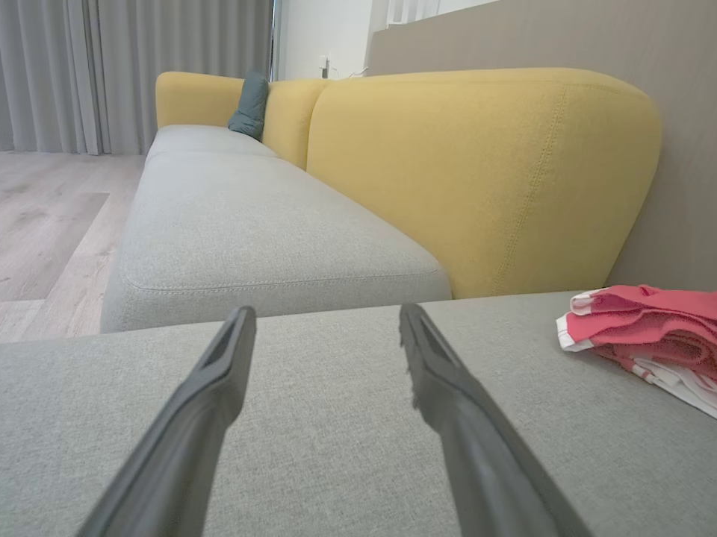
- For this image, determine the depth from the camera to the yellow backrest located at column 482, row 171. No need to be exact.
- Around 0.66 metres.
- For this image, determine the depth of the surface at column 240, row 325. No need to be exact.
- Around 0.09 metres.
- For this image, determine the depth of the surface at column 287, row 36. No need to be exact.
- Around 2.83 metres.
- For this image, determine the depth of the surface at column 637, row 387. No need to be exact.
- Around 0.32 metres.
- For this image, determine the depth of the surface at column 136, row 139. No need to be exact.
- Around 3.05 metres.
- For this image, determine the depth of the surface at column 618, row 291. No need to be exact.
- Around 0.35 metres.
